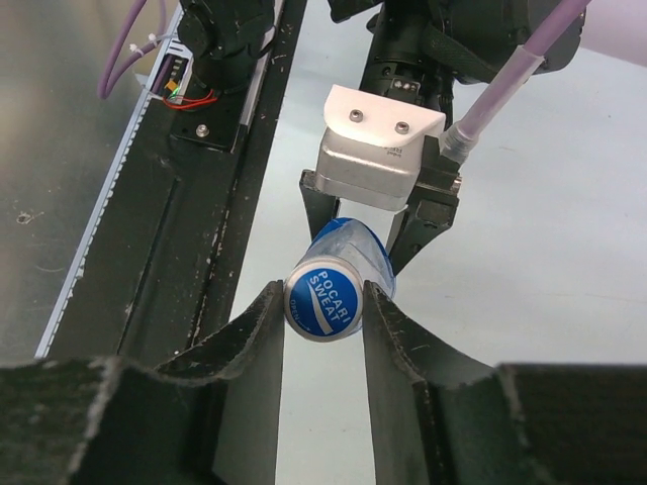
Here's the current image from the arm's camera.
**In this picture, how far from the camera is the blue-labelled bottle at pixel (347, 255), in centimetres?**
15.2 centimetres.

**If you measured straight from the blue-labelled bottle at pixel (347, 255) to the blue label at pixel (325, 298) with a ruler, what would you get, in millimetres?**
23 millimetres.

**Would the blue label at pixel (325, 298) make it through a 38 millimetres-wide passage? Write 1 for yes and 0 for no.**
1

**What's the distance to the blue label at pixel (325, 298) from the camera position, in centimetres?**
13.7 centimetres.

